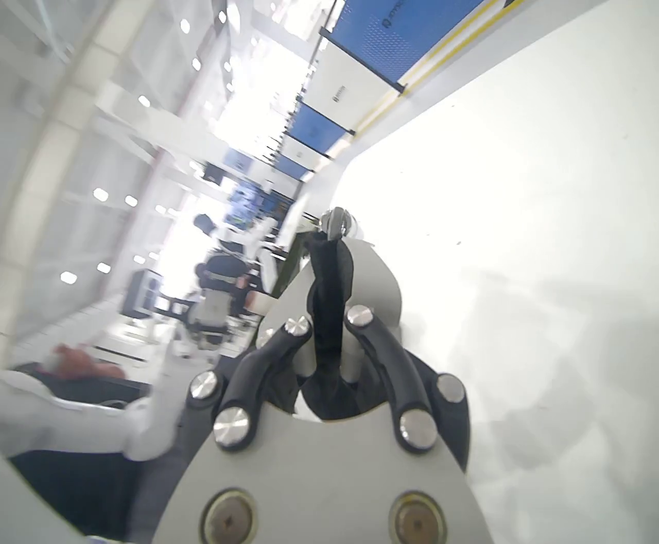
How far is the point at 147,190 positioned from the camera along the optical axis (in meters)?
5.39

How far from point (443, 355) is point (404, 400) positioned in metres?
0.18

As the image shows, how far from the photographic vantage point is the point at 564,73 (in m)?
0.21

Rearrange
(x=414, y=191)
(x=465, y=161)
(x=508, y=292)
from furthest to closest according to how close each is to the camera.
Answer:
1. (x=414, y=191)
2. (x=465, y=161)
3. (x=508, y=292)

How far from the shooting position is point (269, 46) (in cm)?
462.9

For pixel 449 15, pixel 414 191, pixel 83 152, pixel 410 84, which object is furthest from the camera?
pixel 83 152

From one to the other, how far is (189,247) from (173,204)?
3.896ft

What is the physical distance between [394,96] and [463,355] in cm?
406.3

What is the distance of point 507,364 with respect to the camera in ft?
0.55

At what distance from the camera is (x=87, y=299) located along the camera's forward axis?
4816 mm

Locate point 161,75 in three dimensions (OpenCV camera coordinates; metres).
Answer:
(-3.242, -3.602, 4.514)

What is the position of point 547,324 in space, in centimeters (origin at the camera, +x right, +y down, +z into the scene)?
(14.5, 4.2, 15.6)

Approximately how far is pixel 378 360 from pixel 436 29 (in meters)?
3.30

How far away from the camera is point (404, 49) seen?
2611 millimetres

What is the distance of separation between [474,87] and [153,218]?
670.3cm

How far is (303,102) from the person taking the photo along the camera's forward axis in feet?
13.43

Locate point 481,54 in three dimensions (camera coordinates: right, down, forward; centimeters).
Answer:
(119.1, -160.7, 180.2)

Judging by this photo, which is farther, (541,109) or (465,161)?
(465,161)

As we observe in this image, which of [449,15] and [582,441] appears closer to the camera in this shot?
[582,441]

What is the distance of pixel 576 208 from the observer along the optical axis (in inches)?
6.56

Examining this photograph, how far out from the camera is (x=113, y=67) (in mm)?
3535

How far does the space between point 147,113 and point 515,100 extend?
5.89 m

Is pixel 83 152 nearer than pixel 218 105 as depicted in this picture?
Yes
